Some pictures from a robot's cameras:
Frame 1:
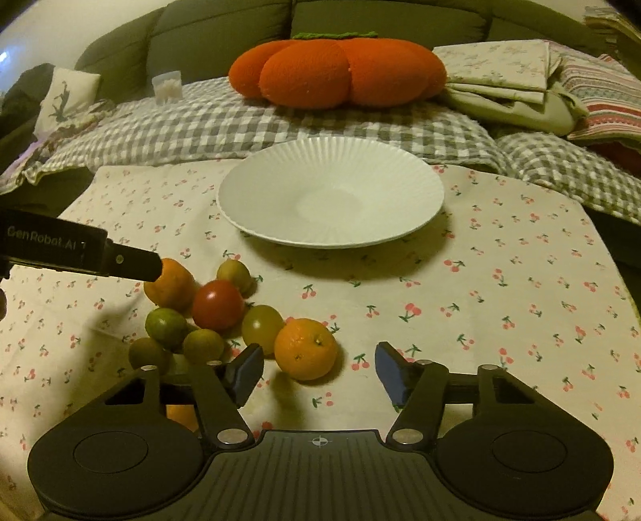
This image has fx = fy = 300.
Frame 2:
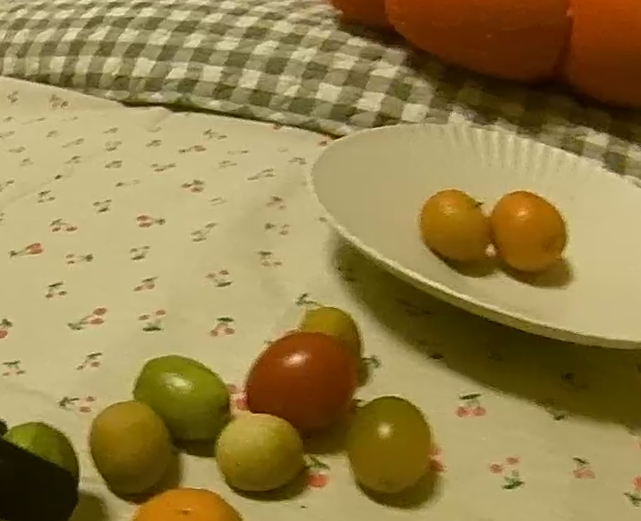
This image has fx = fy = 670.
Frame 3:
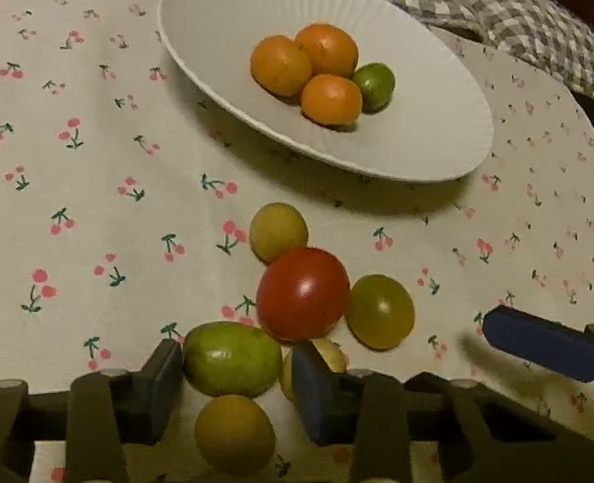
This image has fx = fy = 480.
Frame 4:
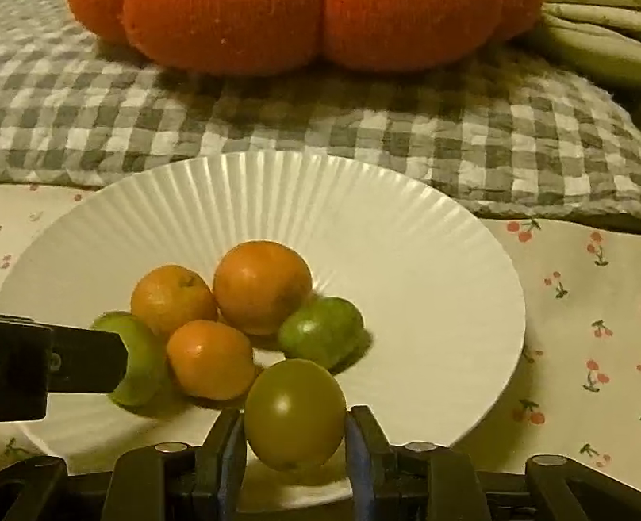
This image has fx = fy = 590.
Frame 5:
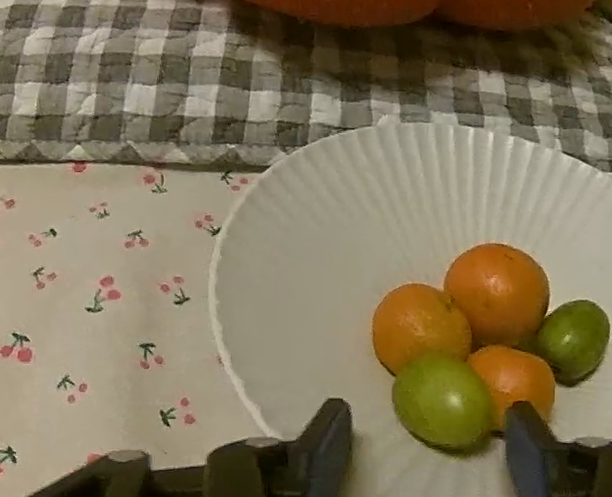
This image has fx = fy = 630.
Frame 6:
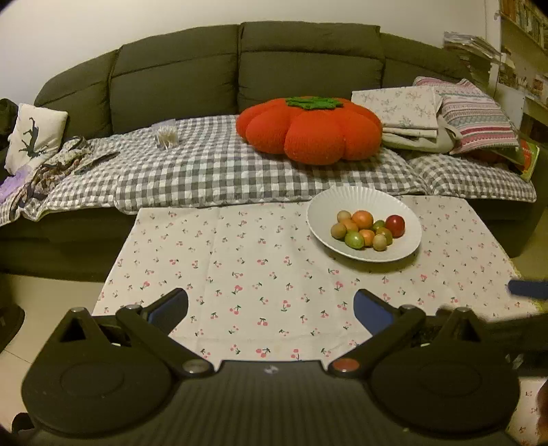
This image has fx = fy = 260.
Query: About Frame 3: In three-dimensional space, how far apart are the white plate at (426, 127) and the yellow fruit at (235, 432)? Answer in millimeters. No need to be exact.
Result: 219 mm.
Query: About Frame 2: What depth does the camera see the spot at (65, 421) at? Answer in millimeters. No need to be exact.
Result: 217 mm.
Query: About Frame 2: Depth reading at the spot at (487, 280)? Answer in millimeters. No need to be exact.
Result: 328 mm.
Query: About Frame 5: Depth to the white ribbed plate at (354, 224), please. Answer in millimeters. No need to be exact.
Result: 261 mm.
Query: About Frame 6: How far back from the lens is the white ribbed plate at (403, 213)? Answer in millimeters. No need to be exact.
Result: 453 mm.
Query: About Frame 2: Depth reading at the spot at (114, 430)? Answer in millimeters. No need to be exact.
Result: 193 mm.
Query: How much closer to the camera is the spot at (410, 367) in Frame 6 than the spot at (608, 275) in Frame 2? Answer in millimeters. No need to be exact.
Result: 280 mm.
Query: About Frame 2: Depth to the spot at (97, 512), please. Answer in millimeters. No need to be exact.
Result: 186 mm.
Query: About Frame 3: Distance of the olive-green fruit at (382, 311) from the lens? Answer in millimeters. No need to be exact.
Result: 200 mm.
